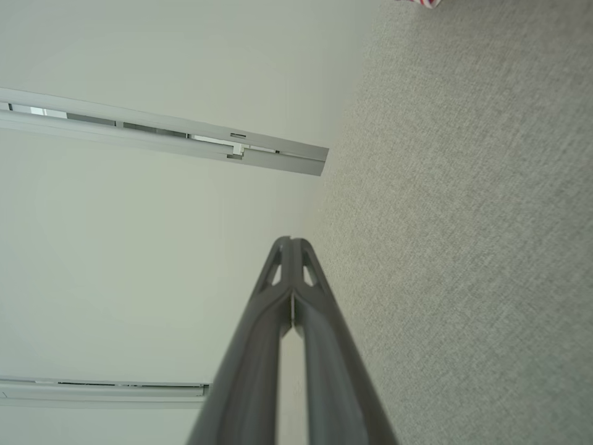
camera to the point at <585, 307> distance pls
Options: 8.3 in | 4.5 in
4.5 in

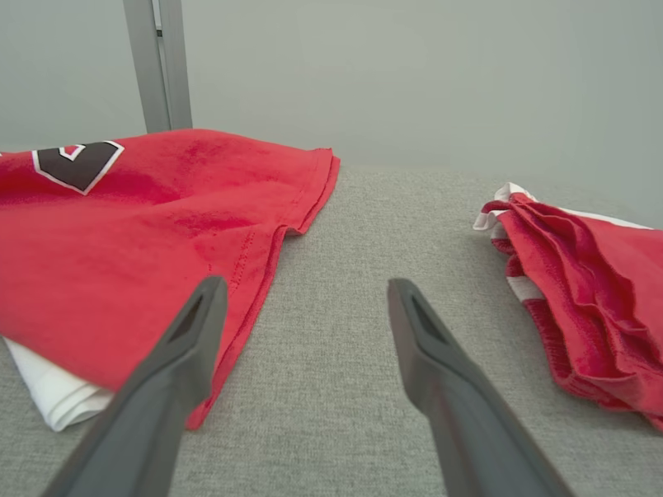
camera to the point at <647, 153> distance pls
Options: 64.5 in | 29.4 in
29.4 in

